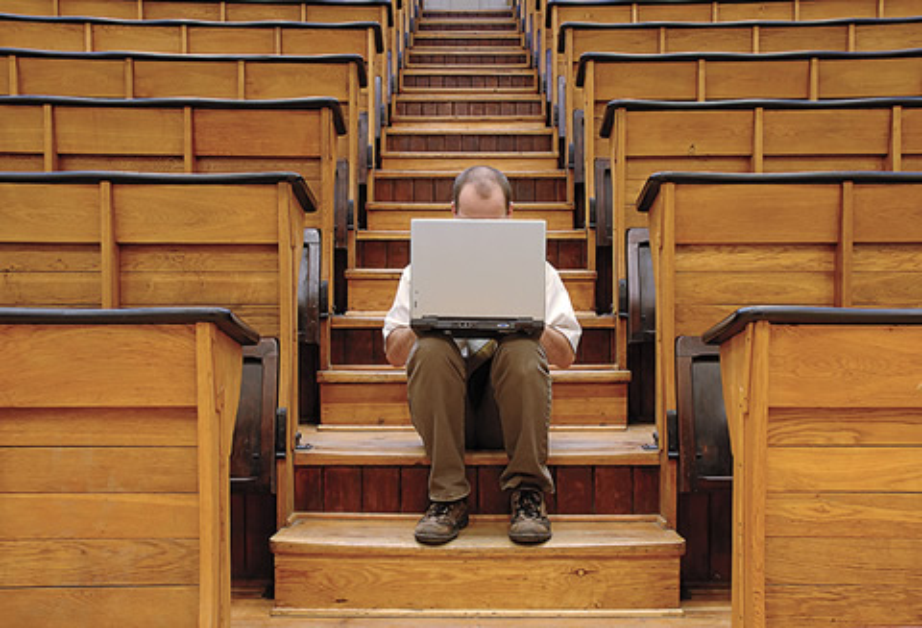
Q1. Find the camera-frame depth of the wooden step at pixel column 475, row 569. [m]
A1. It's about 3.11 m away.

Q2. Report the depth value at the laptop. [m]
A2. I'd say 3.02 m.

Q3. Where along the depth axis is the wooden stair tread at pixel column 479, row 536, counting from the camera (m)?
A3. I'd say 3.20 m.

